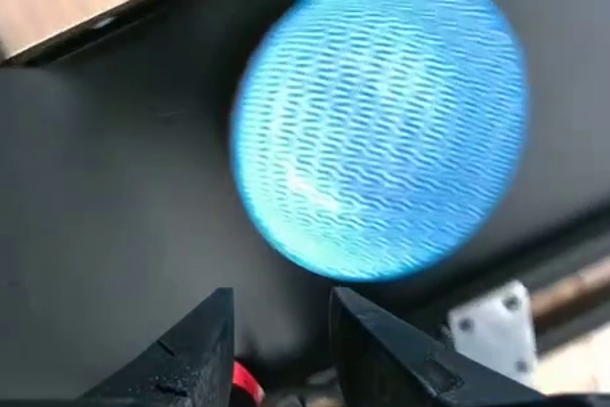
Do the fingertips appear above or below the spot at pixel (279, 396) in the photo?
Above
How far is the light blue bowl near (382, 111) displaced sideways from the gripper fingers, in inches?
Right 1.5 inches
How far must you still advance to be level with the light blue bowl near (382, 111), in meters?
Approx. 0.077 meters
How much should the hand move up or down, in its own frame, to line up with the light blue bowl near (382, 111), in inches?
Up 1.7 inches
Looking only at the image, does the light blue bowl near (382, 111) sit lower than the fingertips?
No
